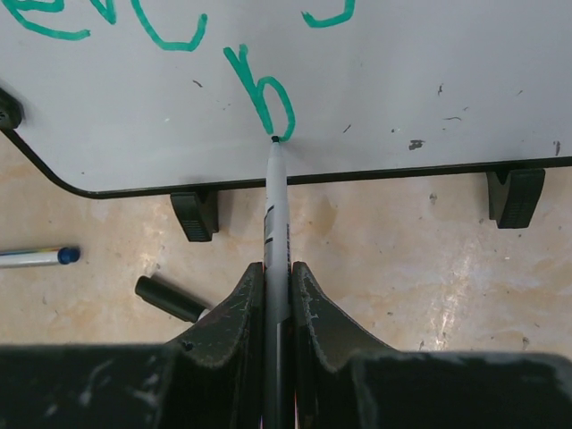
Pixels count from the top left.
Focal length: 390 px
1. Which sits in front relative to the camera, the spot at <91, 46> or the spot at <481, 255>?
The spot at <91, 46>
2. Which is closer: the spot at <304, 99>, the spot at <202, 249>?
The spot at <304, 99>
3. From where the camera sits, does the spot at <99, 199> lie nearer than the spot at <36, 64>? (yes/no)
No
4. distance from camera to the spot at <570, 70>?
About 135 mm
5. How far are the spot at <304, 99> and the spot at <36, 64> from each other?
About 104 mm
